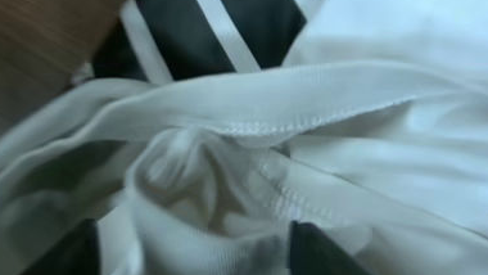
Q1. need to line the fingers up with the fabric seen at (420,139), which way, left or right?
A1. right

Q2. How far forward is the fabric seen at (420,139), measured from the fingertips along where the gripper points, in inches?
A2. 2.2 in

